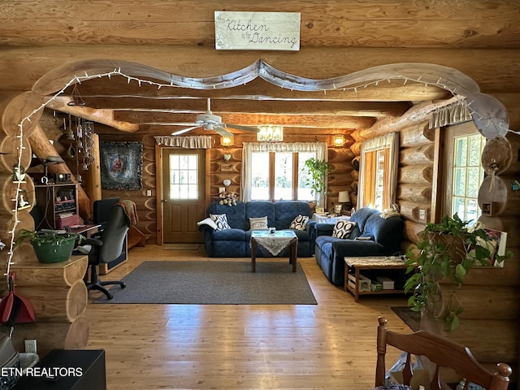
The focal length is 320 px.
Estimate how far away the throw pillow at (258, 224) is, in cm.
635.4
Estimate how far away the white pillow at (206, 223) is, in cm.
591.8
